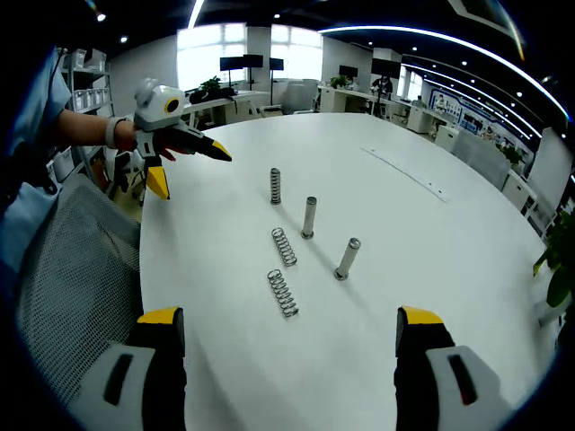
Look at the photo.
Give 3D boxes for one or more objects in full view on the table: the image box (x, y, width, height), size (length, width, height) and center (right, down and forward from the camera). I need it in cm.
1. metal pin: [334, 238, 27, 42]; [1.4, 1.0, 5.8]; [6.2, 4.8, 18.7] cm
2. metal pin: [301, 197, 16, 43]; [1.5, 0.9, 5.8]; [2.7, 0.6, 23.3] cm

